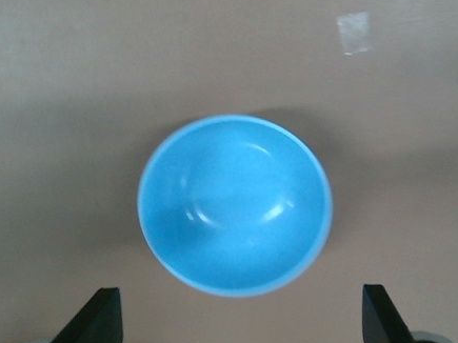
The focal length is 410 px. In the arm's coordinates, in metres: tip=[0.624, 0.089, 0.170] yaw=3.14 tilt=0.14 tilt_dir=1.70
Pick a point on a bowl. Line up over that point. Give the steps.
Bowl: pixel (235, 196)
Going straight down, the gripper lands at: (252, 171)
Offset right in the picture ≈ -0.015 m
Offset up in the picture ≈ -0.020 m
Picture right, in the arm's axes = (cos(yaw), sin(yaw)) = (cos(3.14), sin(3.14)) = (-1.000, 0.002)
Picture up, in the arm's axes = (-sin(yaw), cos(yaw)) = (-0.002, -1.000)
Move = offset right × picture right + offset up × picture up = -0.015 × (-1.000, 0.002) + (-0.020) × (-0.002, -1.000) = (0.015, 0.020) m
Goal = tip + move = (0.624, 0.089) + (0.015, 0.020) = (0.639, 0.109) m
Distance to move = √(0.015² + 0.020²) = 0.025 m
Lined up already (within 0.02 m)? 0.025 ≥ 0.02, so no
